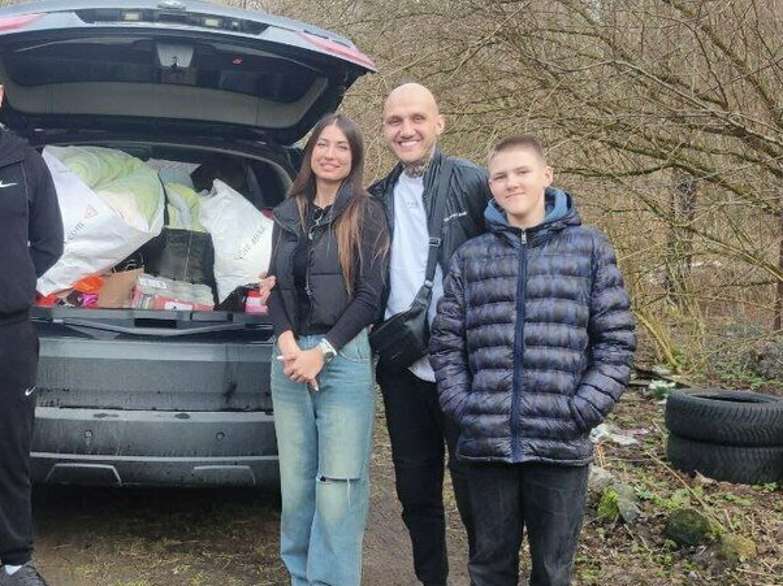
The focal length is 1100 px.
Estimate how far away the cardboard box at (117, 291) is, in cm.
465.6
